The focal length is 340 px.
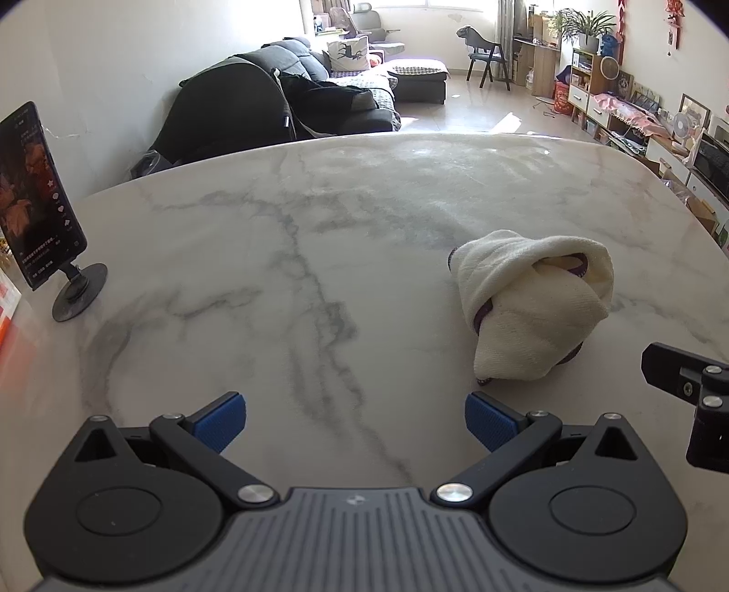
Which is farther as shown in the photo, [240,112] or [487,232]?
[240,112]

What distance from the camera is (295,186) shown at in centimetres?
34.3

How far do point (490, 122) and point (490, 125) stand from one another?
0.08 m

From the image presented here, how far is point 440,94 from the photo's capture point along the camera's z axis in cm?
270.3

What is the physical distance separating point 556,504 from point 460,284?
0.15 meters

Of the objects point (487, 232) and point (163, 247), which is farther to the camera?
point (163, 247)

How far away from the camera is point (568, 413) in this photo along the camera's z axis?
156mm

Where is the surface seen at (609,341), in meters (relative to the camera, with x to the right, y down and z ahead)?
(0.170, 0.018, 0.178)

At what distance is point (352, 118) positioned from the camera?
1.04 meters

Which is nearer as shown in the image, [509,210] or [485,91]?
[509,210]

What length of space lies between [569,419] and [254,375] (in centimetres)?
18.7

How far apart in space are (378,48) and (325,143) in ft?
13.23

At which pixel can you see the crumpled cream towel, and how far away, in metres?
(533, 305), 0.150 metres

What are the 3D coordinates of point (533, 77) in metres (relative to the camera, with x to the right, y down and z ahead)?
(2.212, -2.935, 2.991)

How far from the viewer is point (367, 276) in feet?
0.79

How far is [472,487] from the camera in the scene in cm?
6.2

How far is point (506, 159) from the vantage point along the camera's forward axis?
347 mm

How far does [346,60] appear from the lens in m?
2.46
